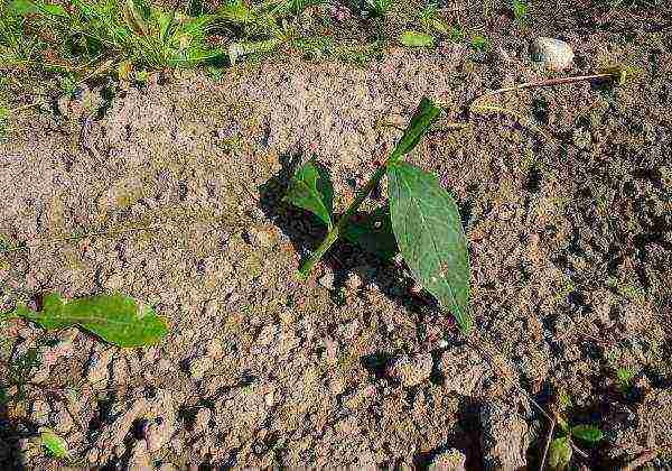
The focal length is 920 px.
Say the depth of the dry plant stem at pixel (x=546, y=83). Use millimeters. Roughly is fine.
516

Say the depth of the green seedling at pixel (x=402, y=223). Use millimeters. Roughly is fine.
396

Say the depth of the pointed green leaf at pixel (x=430, y=238). Use millimeters. Roughly is fine.
396

How broad is the dry plant stem at pixel (x=546, y=83)? Use millimeters. Roughly is fine.
3

Would the green seedling at pixel (x=402, y=223) make it through a 130 millimetres-wide passage?
Yes

Am I right that the pointed green leaf at pixel (x=430, y=238) is wider than 10 millimetres?
Yes

how long is the thing, the dry plant stem at pixel (x=546, y=83)
Use millimeters. Roughly is fine.
79

What's your best estimate of how long the pointed green leaf at pixel (x=430, y=238) is? Use millimeters. Roughly is fine.
78

